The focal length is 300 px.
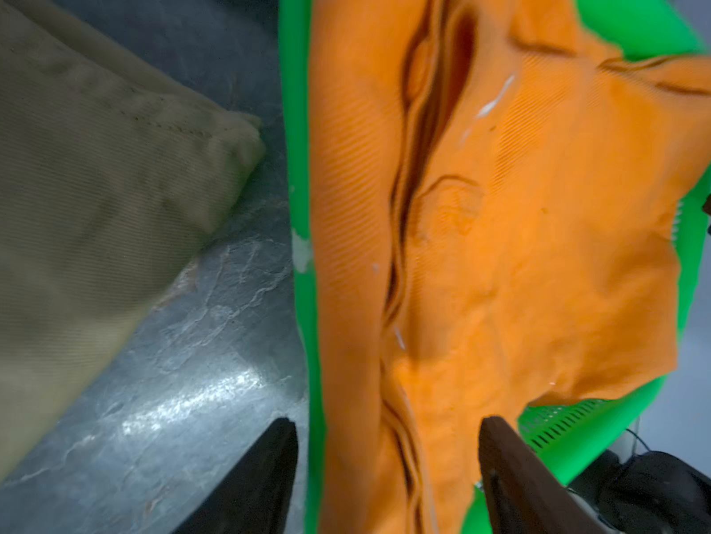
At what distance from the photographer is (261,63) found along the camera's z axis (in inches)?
6.02

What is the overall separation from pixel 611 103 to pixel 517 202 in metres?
0.096

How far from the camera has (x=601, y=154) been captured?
0.178 meters

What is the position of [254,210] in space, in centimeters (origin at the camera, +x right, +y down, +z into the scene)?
(-5.2, -2.8, 16.3)

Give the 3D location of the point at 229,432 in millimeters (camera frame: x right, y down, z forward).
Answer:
(-70, 88, 178)

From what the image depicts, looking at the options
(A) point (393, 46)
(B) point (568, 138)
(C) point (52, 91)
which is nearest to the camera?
(A) point (393, 46)

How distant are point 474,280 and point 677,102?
0.633ft

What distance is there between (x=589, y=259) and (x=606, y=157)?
0.225ft

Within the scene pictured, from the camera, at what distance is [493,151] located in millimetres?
118

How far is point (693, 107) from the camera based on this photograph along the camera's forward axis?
7.28 inches

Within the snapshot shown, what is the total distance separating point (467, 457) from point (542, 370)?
115mm

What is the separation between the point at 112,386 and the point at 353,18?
17.3cm

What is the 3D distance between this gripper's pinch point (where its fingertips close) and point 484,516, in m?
0.112

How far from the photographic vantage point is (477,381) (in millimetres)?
156

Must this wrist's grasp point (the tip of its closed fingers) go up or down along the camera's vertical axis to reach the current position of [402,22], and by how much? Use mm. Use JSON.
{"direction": "up", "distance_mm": 111}

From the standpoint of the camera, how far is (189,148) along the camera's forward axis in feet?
0.438

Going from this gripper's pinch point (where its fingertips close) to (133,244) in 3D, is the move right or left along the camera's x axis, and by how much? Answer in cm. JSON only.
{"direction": "left", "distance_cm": 9.7}

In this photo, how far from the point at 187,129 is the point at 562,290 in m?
0.243

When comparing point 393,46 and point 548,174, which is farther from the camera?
point 548,174

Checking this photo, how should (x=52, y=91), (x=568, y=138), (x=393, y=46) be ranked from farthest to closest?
(x=568, y=138) > (x=52, y=91) > (x=393, y=46)

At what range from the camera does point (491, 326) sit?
163mm

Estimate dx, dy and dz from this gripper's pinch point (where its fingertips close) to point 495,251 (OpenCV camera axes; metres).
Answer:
(0.064, -0.057, 0.053)

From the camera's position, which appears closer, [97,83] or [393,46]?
[393,46]

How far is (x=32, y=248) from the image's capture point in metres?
0.113

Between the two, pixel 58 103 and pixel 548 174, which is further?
pixel 548 174

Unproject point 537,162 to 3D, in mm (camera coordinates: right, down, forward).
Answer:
(91, -49, 140)

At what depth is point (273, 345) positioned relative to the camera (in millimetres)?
180
